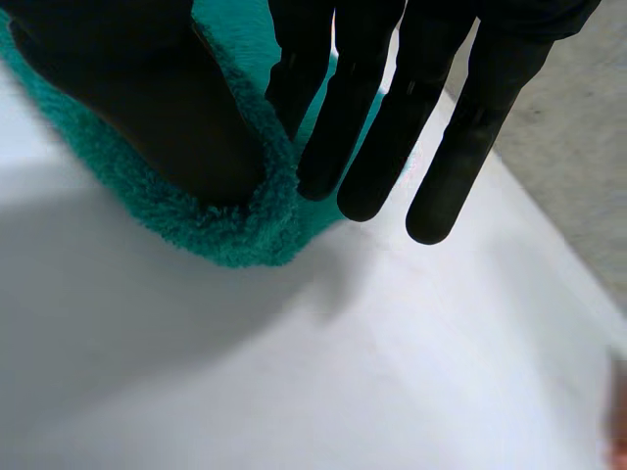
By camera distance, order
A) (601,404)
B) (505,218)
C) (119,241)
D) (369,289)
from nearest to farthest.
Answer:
1. (119,241)
2. (369,289)
3. (601,404)
4. (505,218)

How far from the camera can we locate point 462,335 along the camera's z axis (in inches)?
8.60

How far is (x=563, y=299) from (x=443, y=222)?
0.35m

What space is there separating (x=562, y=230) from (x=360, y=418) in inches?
22.99

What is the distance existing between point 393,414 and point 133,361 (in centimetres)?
10.1

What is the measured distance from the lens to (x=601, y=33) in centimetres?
51.0

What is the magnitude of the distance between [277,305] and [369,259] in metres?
0.07

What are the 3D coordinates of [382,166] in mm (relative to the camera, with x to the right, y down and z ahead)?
(25, -22, 131)

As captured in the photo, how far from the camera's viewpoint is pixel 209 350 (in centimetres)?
11.8

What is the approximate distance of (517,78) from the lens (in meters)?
0.10

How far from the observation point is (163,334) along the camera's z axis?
11.2 cm

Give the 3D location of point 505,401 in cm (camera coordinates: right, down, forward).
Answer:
(10.6, 9.3, 20.8)

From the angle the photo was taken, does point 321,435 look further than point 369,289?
No

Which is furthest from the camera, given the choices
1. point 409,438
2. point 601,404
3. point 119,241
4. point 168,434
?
point 601,404

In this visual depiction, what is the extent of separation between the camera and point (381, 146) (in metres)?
0.13

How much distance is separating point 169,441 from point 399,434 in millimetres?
89

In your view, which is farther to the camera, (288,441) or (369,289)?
(369,289)

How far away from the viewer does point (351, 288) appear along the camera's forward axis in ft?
0.58

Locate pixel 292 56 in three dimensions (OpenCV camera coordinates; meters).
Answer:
(-0.006, -0.059, 0.129)

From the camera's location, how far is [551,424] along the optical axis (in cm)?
22.7

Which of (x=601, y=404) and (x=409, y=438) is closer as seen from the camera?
(x=409, y=438)

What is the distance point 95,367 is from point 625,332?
2.024 ft

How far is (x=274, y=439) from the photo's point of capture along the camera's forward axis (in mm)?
115
